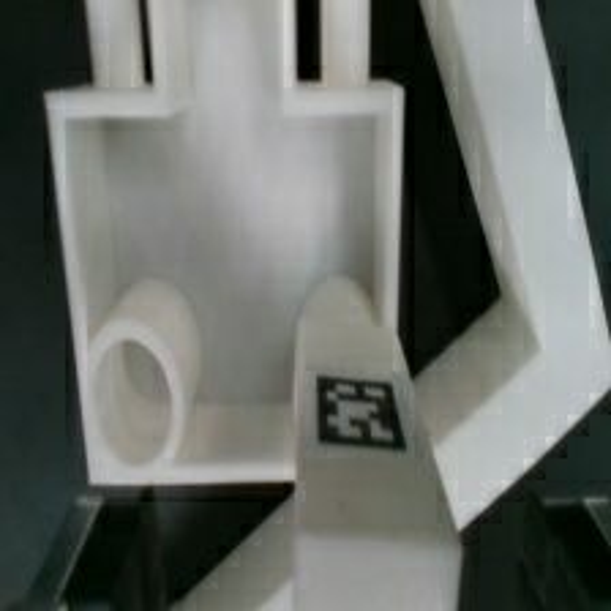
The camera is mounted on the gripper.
Input: What's the depth of the angled bar at (519,192) in this frame?
Output: Somewhere near 12.7 cm.
Input: What's the depth of the recessed panel at (233,233) in this frame?
Output: Somewhere near 15.7 cm.
Input: What's the depth of the spot at pixel (328,203) in this frame?
Output: Somewhere near 15.5 cm.
